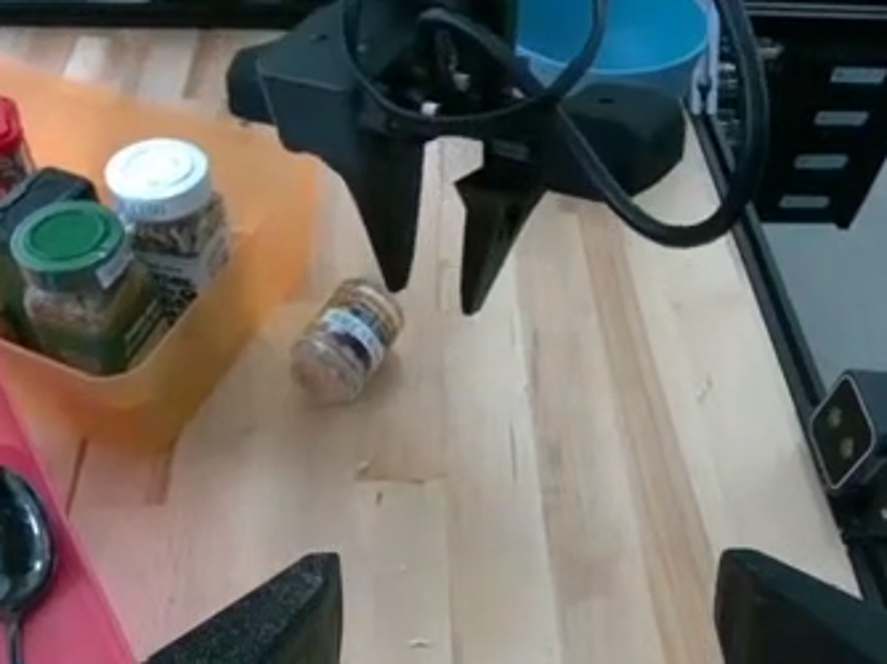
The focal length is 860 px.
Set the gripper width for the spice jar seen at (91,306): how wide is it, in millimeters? About 52mm, judging by the image.
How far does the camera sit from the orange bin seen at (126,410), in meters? Close to 0.384m.
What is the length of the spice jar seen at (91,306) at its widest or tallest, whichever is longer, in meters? About 0.076m, I think.
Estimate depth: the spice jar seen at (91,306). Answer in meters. Somewhere near 0.365m.
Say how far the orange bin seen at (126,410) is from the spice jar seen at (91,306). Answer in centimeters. I'd say 4.8cm.
